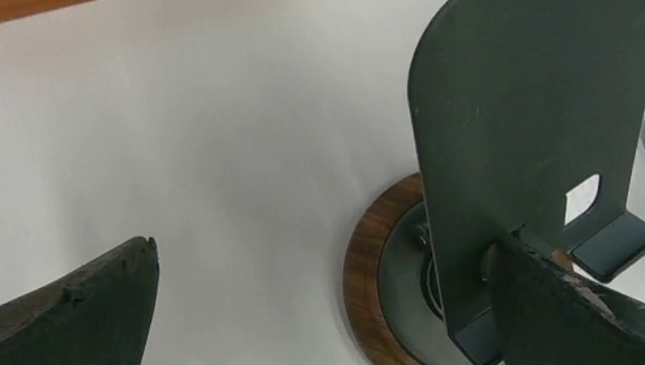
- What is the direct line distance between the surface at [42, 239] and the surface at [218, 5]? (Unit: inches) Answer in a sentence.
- I get 4.5 in.
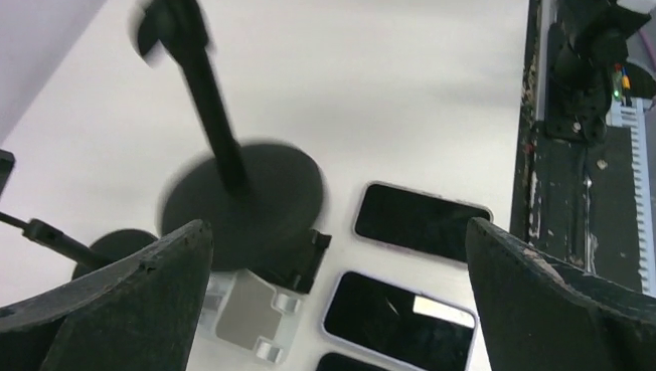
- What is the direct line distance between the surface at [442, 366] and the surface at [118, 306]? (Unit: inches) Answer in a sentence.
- I get 15.6 in.
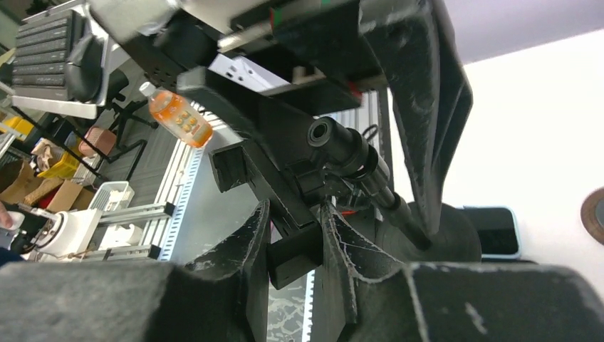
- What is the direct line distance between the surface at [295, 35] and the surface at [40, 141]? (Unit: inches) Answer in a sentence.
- I get 128.3 in.
